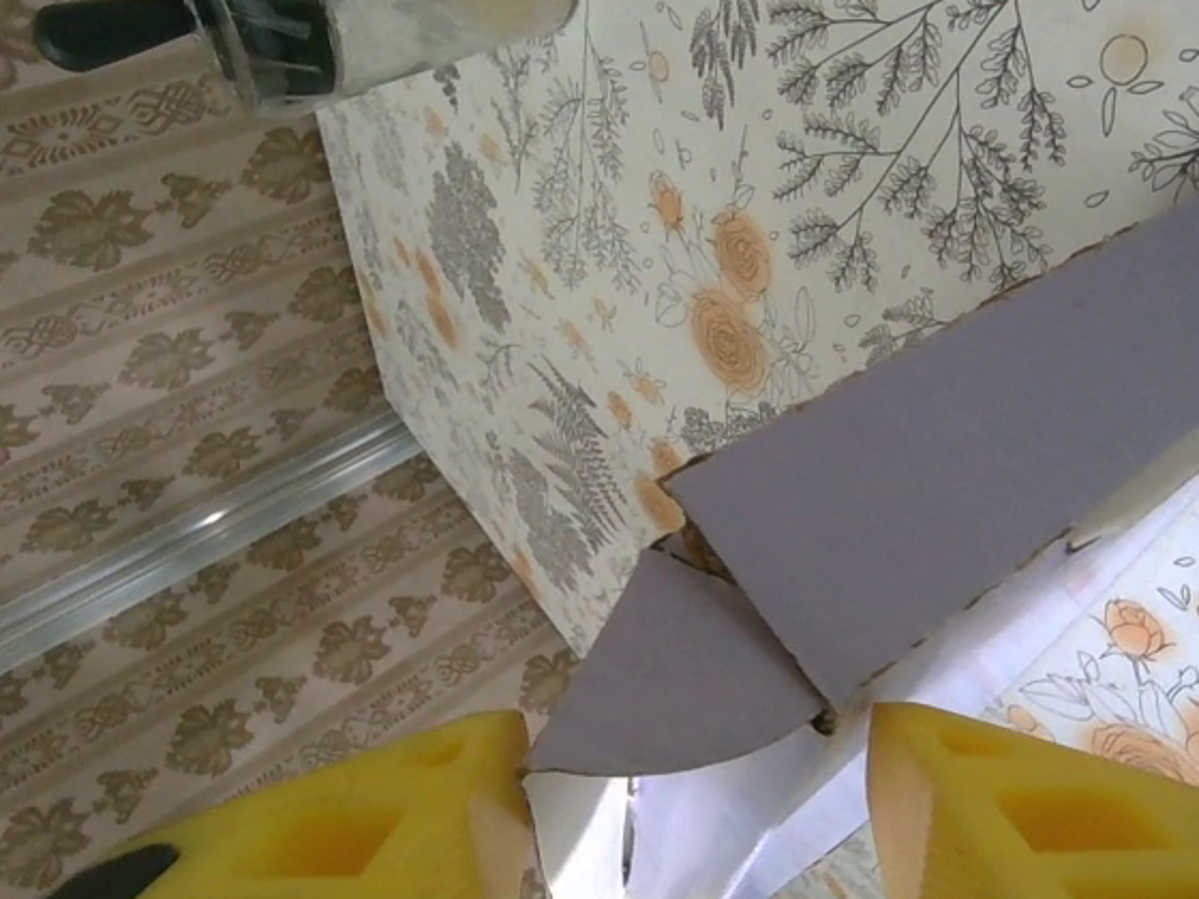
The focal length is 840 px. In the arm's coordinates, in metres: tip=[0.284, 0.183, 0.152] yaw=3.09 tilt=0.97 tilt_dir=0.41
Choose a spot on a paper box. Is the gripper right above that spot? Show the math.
Paper box: pixel (883, 546)
Spot straight below the gripper: (702, 748)
Offset right in the picture ≈ -0.001 m
Offset up in the picture ≈ 0.014 m
Picture right, in the arm's axes = (cos(yaw), sin(yaw)) = (cos(3.09), sin(3.09)) = (-0.999, 0.052)
Picture up, in the arm's axes = (-sin(yaw), cos(yaw)) = (-0.052, -0.999)
Move = offset right · picture right + offset up · picture up = -0.001 · (-0.999, 0.052) + 0.014 · (-0.052, -0.999) = (0.000, -0.014) m
New position = tip + move = (0.284, 0.183) + (0.000, -0.014) = (0.284, 0.169) m
Length of the move = √(0.000² + (-0.014)²) = 0.014 m
Lined up (within 0.02 m)? 0.014 < 0.02, so yes
